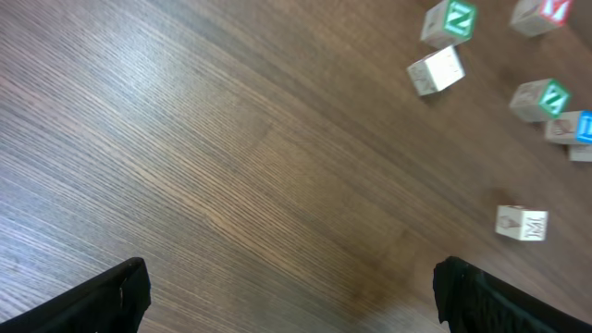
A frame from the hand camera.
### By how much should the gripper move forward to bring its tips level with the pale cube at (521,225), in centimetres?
16.6 cm

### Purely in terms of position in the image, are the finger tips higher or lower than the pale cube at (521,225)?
Lower

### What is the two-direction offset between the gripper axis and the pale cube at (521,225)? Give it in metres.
Right 0.220 m; down 0.107 m

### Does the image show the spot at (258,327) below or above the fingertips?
Below

